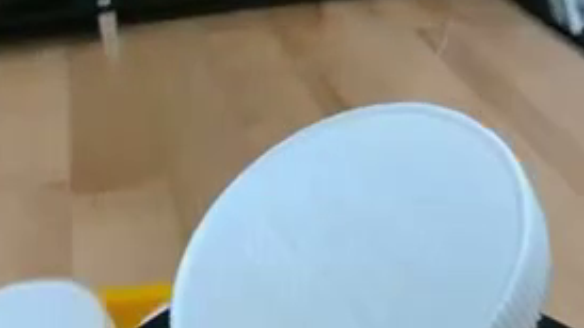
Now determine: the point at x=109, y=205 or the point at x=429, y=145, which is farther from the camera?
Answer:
point at x=109, y=205
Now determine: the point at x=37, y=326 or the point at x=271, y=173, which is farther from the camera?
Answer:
point at x=37, y=326
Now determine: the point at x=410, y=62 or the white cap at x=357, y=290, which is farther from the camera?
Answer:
point at x=410, y=62
